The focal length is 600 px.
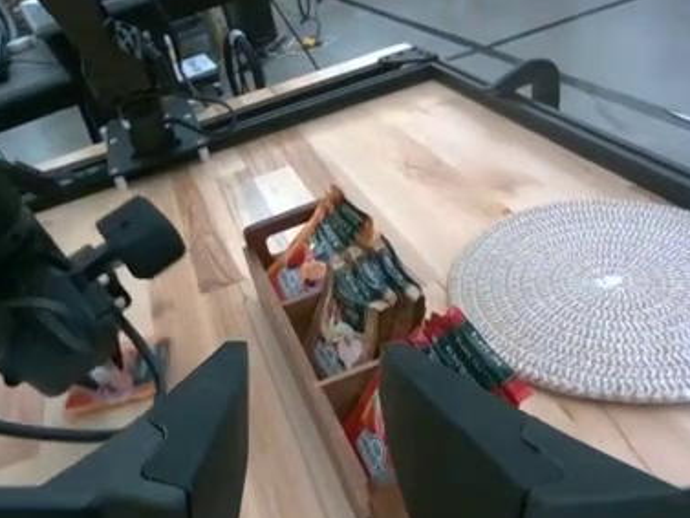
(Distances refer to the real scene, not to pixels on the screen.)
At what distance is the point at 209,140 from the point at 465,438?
0.688 m

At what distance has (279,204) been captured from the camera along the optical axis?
585 millimetres

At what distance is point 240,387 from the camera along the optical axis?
8.7cm

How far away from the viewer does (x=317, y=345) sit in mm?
373

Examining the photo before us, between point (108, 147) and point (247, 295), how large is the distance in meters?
0.387

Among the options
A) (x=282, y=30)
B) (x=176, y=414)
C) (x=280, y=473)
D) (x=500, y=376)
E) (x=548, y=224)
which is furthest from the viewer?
(x=282, y=30)

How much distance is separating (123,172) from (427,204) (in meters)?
0.372

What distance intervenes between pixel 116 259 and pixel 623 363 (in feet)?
0.991

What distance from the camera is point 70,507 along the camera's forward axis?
0.108 ft

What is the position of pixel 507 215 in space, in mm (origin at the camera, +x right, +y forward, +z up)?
(125, 488, 34)

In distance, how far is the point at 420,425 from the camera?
8.8 cm

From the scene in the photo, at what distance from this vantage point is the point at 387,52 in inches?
33.63

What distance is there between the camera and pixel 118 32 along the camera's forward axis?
595 millimetres

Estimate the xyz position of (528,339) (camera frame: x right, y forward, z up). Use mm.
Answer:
(109, 378, -49)

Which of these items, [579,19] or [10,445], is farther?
[579,19]

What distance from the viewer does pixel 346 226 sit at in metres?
0.398

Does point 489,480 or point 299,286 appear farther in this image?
point 299,286

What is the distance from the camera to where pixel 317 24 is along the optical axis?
14.400 ft

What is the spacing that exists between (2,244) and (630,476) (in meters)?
0.310

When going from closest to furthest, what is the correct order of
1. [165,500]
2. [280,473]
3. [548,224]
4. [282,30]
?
[165,500] < [280,473] < [548,224] < [282,30]

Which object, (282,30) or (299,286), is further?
(282,30)

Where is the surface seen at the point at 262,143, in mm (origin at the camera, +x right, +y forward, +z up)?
(-102, 718, 141)
